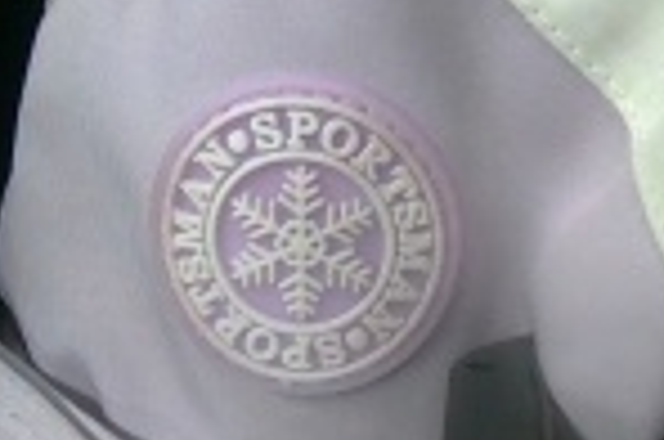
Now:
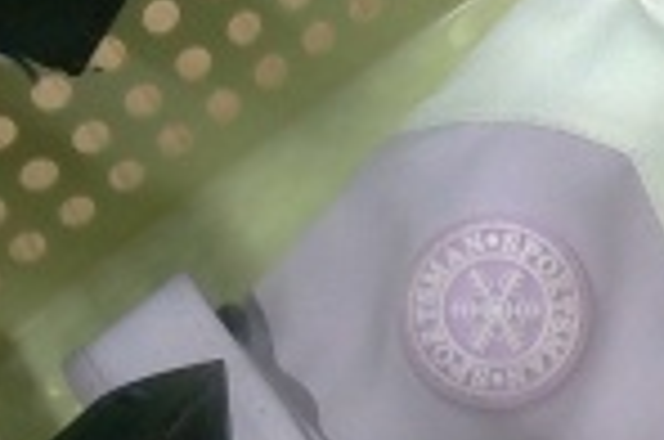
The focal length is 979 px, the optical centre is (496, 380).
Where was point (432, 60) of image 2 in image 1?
hidden
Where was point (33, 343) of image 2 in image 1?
out of view
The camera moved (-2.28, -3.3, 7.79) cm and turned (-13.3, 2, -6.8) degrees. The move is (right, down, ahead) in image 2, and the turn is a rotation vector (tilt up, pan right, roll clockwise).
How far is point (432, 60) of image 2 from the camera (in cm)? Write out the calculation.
Same point in image 1: hidden, so can't triangulate
Depth ≈ 26.6 cm
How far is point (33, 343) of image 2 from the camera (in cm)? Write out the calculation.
Same point in image 1: out of view, so can't triangulate
Depth ≈ 25.4 cm
